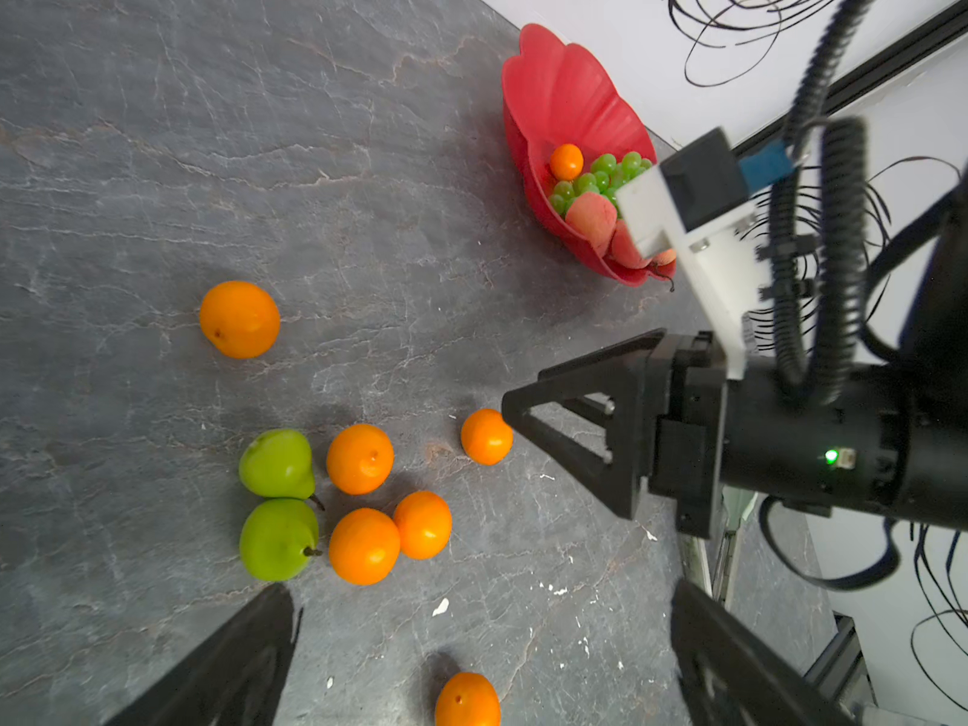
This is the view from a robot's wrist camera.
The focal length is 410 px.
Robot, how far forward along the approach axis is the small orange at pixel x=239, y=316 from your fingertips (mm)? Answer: about 111 mm
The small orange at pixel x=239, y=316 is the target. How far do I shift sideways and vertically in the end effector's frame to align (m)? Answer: left by 0.107 m / up by 0.026 m
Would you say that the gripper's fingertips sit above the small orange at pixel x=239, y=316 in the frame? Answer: no
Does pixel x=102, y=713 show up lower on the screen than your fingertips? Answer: yes
